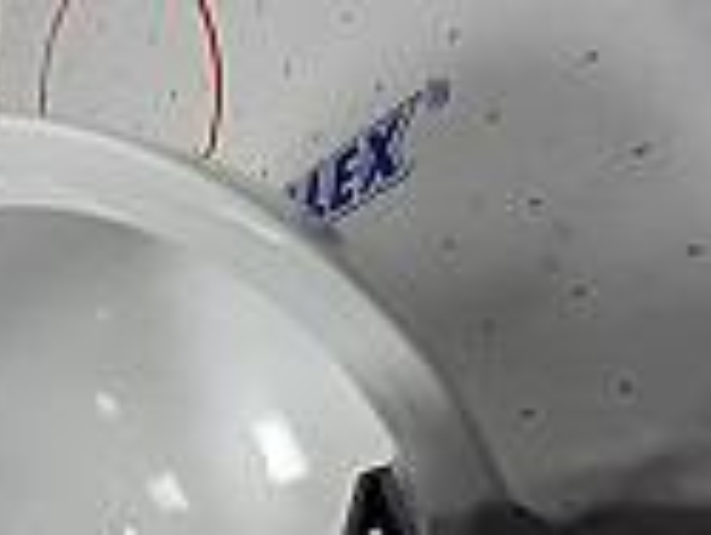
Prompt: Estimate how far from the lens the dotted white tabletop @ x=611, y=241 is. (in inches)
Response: 5.0 inches, roughly.

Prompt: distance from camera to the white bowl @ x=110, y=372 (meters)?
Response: Its depth is about 0.154 meters.

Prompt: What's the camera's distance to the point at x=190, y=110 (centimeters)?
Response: It's 19.3 centimeters away.

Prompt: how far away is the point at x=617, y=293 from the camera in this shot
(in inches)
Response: Looks like 5.0 inches.

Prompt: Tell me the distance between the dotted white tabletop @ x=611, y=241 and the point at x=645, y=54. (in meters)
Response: Close to 0.043 meters.

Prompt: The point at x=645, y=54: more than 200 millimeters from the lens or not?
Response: No.

